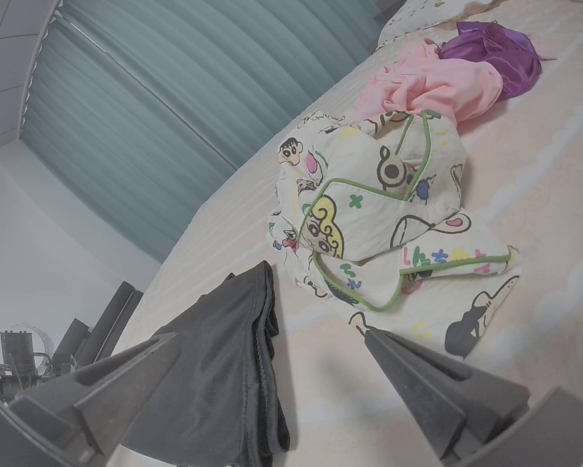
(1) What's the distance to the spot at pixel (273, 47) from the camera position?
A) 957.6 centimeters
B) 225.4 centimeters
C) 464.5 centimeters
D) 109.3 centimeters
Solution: D
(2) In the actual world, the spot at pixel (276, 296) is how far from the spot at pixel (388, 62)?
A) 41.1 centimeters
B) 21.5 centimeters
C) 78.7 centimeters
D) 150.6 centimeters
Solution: C
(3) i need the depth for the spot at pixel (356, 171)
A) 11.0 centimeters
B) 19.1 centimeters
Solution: A
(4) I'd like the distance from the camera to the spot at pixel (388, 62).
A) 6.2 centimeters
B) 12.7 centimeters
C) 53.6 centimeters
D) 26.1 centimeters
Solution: C
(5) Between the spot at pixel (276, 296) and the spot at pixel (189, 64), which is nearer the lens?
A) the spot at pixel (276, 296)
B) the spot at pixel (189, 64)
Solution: A
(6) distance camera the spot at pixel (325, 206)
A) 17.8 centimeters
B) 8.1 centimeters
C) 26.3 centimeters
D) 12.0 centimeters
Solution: D
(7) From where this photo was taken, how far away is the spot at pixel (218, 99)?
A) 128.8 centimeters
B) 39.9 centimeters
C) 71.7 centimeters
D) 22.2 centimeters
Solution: A
